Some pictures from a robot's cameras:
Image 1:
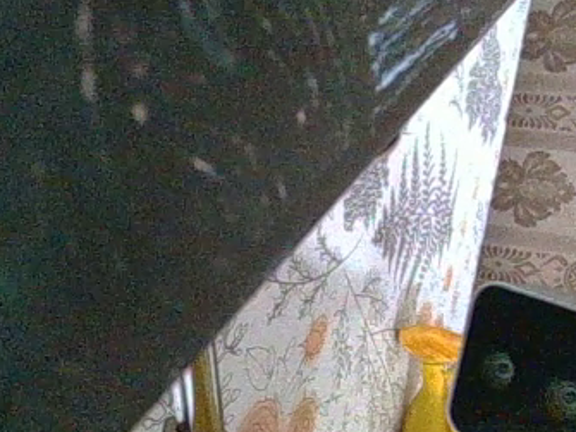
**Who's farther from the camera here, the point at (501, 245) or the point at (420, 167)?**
point at (501, 245)

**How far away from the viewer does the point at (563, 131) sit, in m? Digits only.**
0.618

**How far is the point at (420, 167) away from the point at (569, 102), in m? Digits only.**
0.306

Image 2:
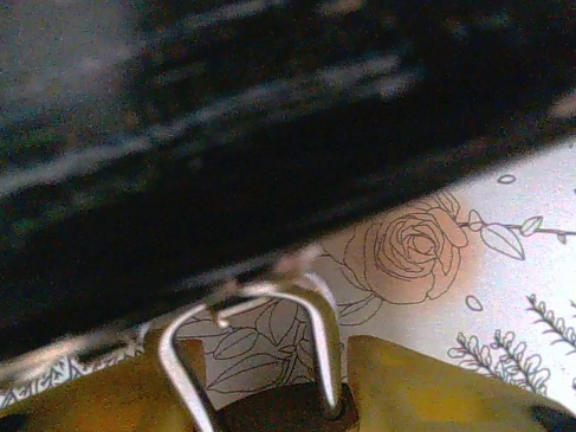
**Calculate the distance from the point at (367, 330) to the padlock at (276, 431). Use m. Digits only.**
0.030

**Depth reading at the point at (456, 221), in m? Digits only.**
0.109

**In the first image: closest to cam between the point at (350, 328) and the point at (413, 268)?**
point at (350, 328)

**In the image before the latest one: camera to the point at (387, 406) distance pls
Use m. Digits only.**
0.395

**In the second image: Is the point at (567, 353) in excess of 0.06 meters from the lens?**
yes

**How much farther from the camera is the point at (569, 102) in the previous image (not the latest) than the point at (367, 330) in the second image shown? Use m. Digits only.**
0.512

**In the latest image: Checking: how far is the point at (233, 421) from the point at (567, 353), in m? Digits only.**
0.079

